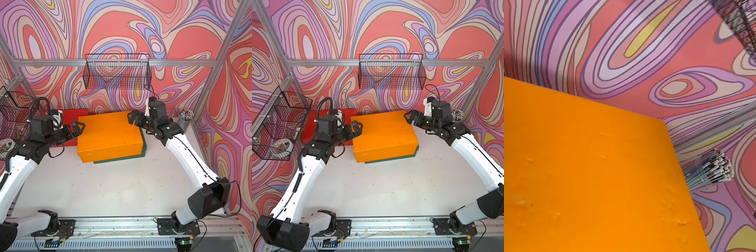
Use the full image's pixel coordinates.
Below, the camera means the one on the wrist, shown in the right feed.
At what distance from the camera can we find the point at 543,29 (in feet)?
1.58

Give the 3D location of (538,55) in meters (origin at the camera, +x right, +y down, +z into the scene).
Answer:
(-0.198, -0.144, 0.522)

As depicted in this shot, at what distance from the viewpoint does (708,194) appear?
883 millimetres

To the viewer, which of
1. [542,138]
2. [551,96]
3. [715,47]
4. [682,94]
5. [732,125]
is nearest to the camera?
[542,138]

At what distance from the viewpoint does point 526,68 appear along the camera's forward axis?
1.756ft

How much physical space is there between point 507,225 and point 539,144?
0.247 feet

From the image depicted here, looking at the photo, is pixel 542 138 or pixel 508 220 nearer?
pixel 508 220

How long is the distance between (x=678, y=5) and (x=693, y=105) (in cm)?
33.8

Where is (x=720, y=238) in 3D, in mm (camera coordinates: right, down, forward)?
(255, 318, 822)

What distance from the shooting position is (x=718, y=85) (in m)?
0.77

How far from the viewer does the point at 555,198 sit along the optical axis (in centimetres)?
19.8

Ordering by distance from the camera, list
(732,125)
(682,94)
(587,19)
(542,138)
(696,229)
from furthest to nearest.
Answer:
(732,125)
(682,94)
(587,19)
(696,229)
(542,138)

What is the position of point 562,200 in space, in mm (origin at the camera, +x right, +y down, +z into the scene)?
(-58, 60, 203)

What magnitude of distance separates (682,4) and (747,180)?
0.52 m

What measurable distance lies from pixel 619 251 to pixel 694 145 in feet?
2.50

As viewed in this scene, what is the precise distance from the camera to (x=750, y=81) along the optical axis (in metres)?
0.79

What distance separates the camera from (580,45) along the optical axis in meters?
0.54

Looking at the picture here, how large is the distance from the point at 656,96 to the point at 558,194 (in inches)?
22.51

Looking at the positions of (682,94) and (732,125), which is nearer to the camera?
(682,94)

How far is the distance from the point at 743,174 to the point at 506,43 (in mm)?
733

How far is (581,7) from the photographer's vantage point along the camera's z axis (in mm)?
474

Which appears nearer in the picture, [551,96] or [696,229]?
[551,96]

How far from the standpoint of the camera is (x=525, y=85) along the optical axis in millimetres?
227
